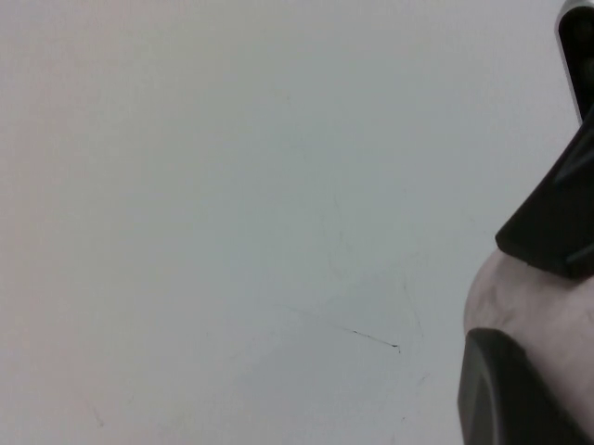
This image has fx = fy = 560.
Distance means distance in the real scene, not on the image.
### How far is it from the spot at (384,314) over to the spot at (81,176)? Tell me briefly.
Roughly 234 millimetres.

### How far into the scene is the spot at (130,151), counting from the camera? Tell me briefly.
Maybe 396 millimetres.

### Depth of the spot at (45,131) from the viewer? Tell me briefly.
390 millimetres from the camera.

### For this image, determine the depth of the spot at (384,314). Tell me briefly.
Somewhere near 407 millimetres.

### Report the depth value at the spot at (446,134). Answer in a sentence.
The spot at (446,134) sits about 420 millimetres away.

### What's the straight distance from the spot at (446,134) over to the spot at (342,177)? Answer in a sentence.
It comes to 85 millimetres.

### Need depth of the spot at (342,177) from the camera. Answer in a sentence.
It's roughly 410 millimetres from the lens.

